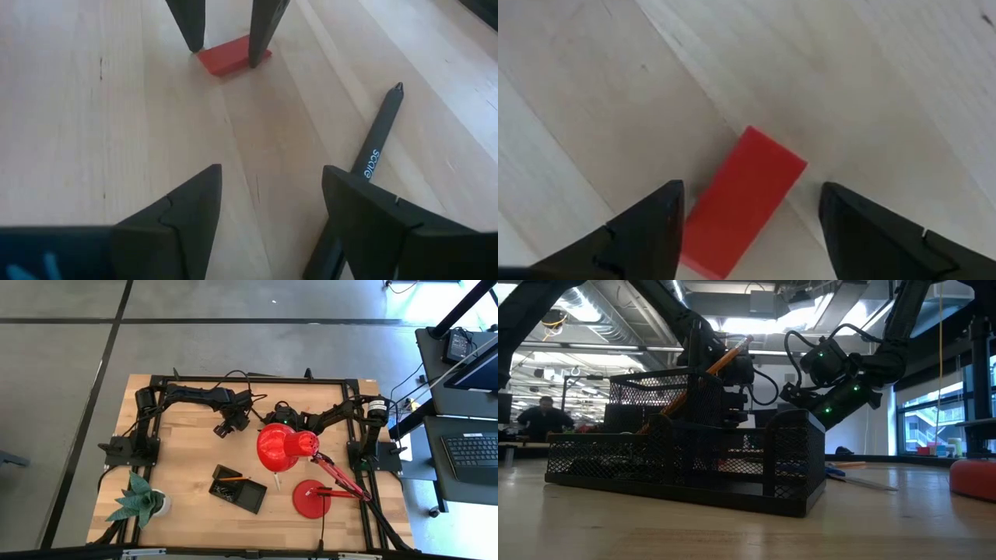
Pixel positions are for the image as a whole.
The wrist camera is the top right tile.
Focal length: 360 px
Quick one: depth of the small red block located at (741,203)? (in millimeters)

104 millimeters

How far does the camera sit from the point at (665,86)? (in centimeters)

10.5 centimeters

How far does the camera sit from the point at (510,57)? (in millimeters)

105 millimeters

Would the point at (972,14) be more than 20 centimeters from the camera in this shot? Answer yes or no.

no

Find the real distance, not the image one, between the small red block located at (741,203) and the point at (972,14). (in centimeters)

8.0 centimeters

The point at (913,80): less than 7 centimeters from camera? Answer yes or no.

no

